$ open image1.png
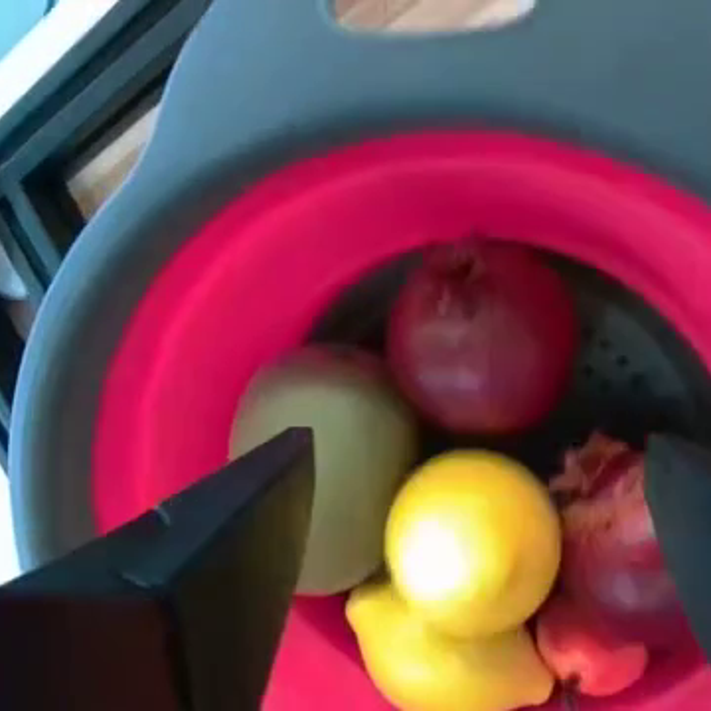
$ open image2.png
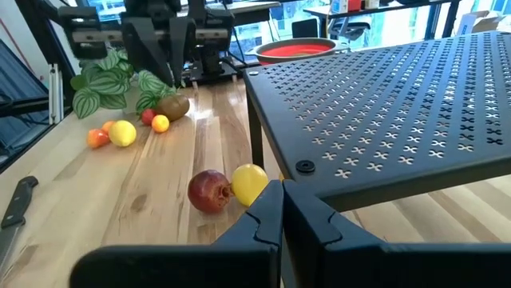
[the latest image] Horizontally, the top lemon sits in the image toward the left.
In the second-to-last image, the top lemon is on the right.
